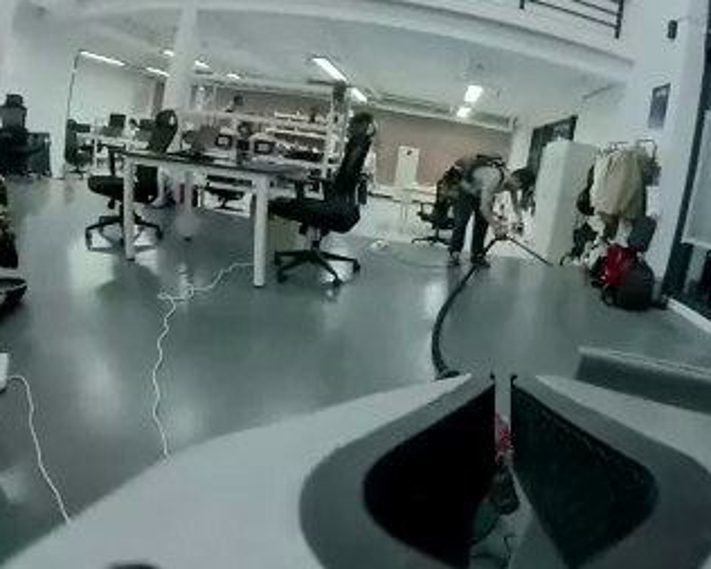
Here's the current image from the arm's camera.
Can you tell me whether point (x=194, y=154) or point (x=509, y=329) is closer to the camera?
Point (x=509, y=329).

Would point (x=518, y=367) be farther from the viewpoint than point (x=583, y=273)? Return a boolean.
False

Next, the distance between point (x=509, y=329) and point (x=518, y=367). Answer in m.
0.44 metres.

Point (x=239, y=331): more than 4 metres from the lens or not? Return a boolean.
False

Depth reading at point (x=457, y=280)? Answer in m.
2.82 metres.

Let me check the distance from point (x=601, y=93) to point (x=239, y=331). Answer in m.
4.81 metres.

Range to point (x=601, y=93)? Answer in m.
3.17 metres.

